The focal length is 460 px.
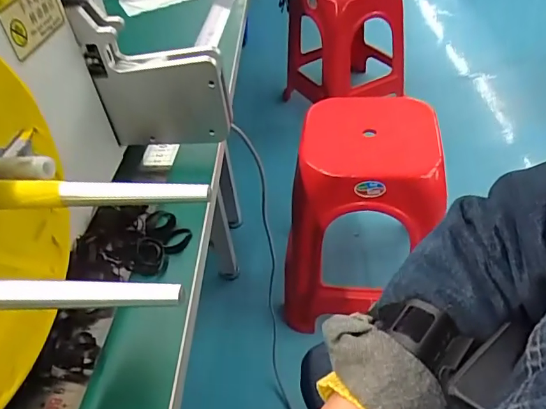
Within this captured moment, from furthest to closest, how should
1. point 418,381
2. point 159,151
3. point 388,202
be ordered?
point 388,202 → point 159,151 → point 418,381

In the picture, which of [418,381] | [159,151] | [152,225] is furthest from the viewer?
[159,151]

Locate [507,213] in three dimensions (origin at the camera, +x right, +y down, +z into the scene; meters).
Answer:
(0.147, 0.005, 0.285)

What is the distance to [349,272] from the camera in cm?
152.7

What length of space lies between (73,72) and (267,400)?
0.866m

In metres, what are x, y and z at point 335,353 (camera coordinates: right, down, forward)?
(0.038, 0.091, 0.281)

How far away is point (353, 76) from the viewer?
2081 millimetres

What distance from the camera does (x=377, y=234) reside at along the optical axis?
1432 millimetres

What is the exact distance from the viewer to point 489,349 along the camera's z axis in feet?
0.876

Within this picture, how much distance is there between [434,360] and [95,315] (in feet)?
0.861

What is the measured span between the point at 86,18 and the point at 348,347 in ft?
1.165

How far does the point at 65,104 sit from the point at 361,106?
74.5 centimetres

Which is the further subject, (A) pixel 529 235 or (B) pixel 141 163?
(B) pixel 141 163

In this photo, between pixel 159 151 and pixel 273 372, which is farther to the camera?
pixel 273 372

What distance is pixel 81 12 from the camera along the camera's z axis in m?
0.410

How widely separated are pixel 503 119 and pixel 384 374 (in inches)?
74.98

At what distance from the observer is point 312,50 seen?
2070 mm

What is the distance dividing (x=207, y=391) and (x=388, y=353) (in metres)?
0.861

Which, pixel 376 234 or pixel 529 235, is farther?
pixel 376 234

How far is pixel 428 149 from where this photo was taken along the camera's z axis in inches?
40.21

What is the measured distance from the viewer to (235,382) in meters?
1.056

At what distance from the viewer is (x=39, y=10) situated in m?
0.369

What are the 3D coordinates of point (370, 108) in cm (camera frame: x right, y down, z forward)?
(22.9, -22.4, 107.2)
